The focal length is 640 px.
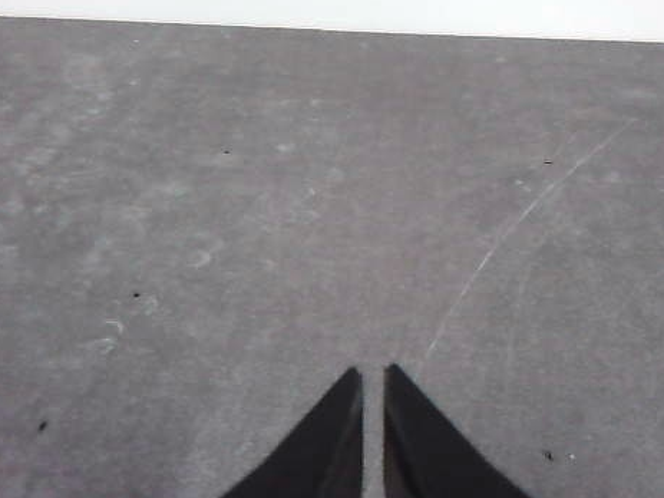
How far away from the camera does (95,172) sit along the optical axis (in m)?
0.427

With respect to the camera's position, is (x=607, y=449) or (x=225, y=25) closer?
(x=607, y=449)

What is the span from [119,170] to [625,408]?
0.329m

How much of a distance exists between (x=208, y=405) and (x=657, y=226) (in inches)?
11.14

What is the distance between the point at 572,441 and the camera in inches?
10.07

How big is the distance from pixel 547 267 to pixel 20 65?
19.01 inches

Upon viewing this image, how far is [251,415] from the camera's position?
0.874ft

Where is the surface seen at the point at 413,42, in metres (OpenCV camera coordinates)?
(0.084, -0.213, 0.657)

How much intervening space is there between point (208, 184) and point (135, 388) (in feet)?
0.562

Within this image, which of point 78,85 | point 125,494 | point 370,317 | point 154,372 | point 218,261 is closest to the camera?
point 125,494

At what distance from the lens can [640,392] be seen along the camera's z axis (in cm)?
27.6

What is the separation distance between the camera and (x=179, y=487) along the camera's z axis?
240 mm

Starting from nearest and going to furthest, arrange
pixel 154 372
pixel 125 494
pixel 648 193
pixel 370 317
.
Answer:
pixel 125 494 → pixel 154 372 → pixel 370 317 → pixel 648 193

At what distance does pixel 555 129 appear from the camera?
49.1cm

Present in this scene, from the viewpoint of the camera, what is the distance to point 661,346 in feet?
0.980

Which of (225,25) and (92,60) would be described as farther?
(225,25)

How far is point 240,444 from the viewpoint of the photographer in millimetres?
255

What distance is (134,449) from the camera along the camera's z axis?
25.3 cm

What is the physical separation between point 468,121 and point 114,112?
0.895ft

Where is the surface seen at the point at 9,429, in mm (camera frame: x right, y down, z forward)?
(-124, 70, 261)

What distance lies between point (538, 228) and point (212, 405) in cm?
21.6

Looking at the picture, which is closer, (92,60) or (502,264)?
(502,264)

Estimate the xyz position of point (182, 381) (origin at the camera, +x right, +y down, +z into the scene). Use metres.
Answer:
(-0.063, 0.056, 0.281)
